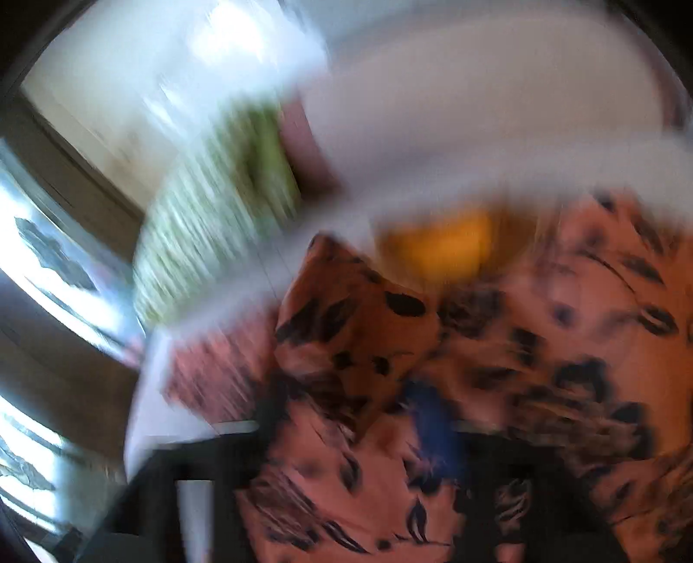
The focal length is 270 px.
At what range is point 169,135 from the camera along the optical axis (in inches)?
24.92

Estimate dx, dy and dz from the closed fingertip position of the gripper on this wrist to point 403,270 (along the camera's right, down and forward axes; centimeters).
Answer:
(4.6, -6.3, 8.9)

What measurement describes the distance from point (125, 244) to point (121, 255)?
0.050 m

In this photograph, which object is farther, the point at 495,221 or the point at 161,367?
the point at 161,367

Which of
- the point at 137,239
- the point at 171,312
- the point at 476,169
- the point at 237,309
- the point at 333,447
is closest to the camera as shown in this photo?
the point at 333,447

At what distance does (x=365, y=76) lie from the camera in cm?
27.7

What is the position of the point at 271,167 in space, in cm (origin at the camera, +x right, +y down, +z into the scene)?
(-12.2, -21.6, 37.7)

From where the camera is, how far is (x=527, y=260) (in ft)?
0.551

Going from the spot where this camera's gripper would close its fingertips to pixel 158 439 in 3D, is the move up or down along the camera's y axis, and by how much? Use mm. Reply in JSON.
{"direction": "down", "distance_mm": 222}

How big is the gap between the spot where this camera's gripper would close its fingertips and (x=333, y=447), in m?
0.082

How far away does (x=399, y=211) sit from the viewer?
31.2cm

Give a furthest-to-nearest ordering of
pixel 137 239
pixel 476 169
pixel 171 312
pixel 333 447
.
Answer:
1. pixel 137 239
2. pixel 171 312
3. pixel 476 169
4. pixel 333 447

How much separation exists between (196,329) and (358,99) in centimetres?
47.3

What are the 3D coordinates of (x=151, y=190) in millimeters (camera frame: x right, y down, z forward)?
(-815, -463, 811)

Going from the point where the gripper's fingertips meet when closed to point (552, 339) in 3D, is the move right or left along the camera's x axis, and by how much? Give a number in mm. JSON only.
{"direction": "right", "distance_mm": 114}

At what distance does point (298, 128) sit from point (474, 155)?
27.5cm

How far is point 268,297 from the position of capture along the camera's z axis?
0.351 metres

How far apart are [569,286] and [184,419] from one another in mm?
502

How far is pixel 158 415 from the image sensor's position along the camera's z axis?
39.4cm

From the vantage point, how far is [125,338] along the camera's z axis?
770 mm

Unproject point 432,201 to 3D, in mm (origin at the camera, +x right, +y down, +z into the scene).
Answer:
(103, -121, 292)

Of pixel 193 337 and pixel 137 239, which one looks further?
pixel 137 239

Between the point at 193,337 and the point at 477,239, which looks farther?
the point at 193,337

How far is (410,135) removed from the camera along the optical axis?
319 mm

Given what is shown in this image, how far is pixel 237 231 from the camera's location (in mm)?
397

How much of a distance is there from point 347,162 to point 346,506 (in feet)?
1.412

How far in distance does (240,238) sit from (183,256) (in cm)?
13.4
